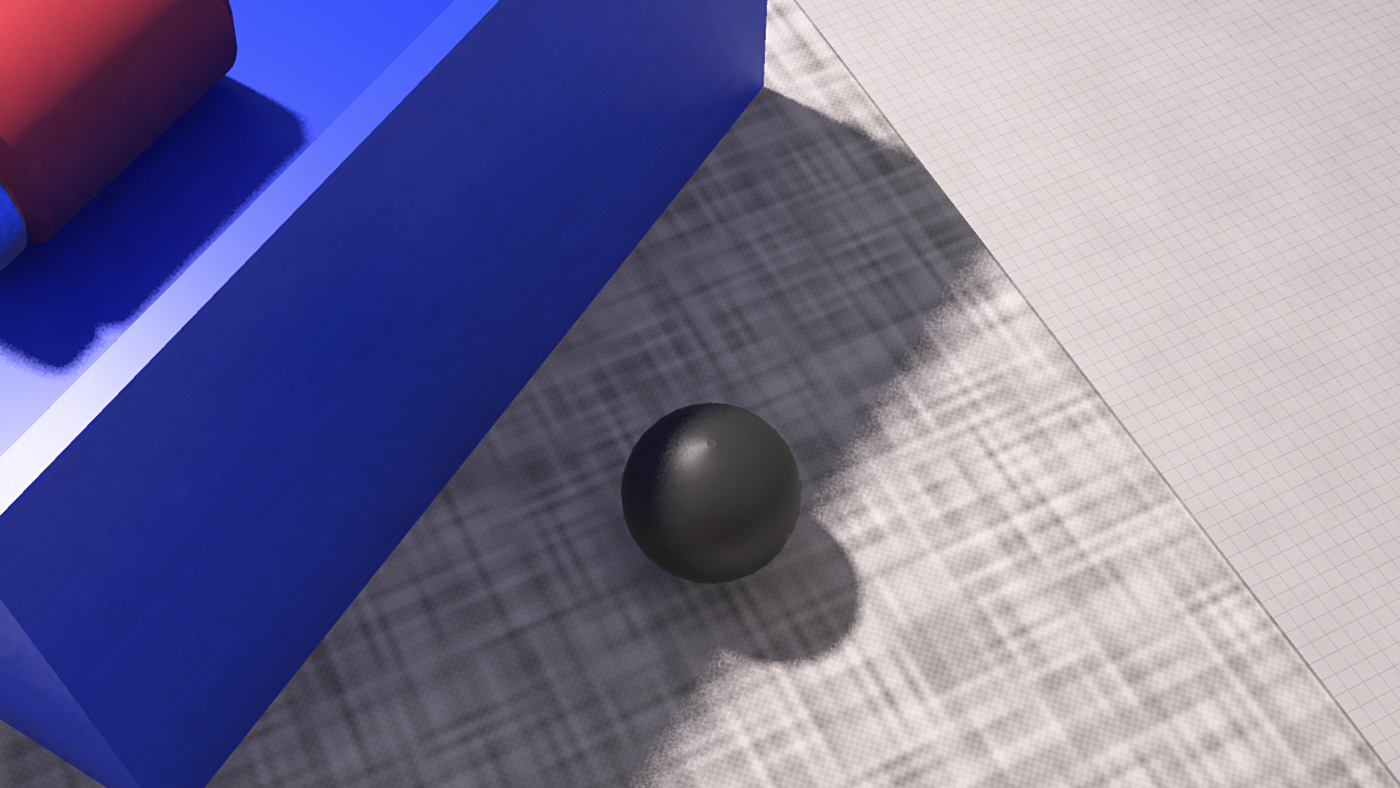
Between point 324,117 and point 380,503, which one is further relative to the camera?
point 324,117

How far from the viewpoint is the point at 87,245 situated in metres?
0.440

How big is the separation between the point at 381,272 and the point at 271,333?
0.108 feet

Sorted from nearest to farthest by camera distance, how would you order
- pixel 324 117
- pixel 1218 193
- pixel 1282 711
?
pixel 1282 711, pixel 324 117, pixel 1218 193

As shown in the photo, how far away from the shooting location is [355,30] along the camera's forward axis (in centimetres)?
48.8

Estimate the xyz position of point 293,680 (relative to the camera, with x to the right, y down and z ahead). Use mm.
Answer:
(-92, 65, 370)

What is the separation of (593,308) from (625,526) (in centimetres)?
6.7

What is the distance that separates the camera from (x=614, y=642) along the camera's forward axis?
0.375 meters

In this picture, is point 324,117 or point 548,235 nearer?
point 548,235

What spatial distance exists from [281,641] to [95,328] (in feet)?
0.383

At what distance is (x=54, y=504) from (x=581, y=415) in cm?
16.4

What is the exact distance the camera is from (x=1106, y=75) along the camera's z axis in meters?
1.347

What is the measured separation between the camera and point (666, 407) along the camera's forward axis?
0.413 metres

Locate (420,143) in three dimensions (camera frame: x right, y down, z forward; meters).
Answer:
(-0.055, -0.049, 0.320)

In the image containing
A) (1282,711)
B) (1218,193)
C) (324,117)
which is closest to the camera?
(1282,711)

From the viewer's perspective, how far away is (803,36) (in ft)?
1.610

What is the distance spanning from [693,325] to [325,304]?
0.134 m

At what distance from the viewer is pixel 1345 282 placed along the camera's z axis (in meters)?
1.221

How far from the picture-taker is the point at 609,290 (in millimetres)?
435

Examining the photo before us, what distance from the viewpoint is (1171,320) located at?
3.940 ft

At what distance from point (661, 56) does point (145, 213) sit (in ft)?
0.498

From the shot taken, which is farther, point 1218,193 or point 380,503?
point 1218,193

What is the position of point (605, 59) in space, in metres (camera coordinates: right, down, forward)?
(-0.022, -0.077, 0.378)
